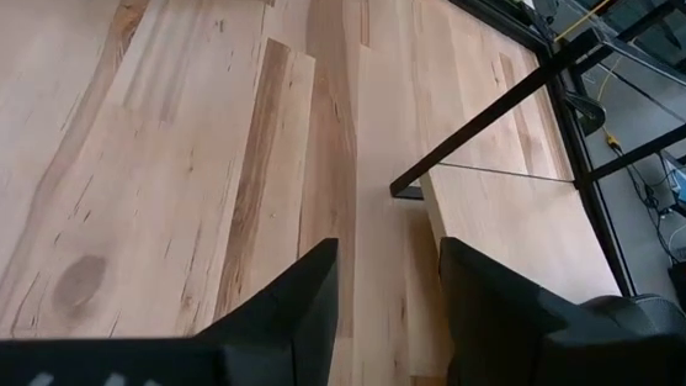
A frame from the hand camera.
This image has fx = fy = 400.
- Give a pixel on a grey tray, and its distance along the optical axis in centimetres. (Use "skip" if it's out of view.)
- skip
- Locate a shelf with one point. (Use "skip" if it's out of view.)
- column 496, row 215
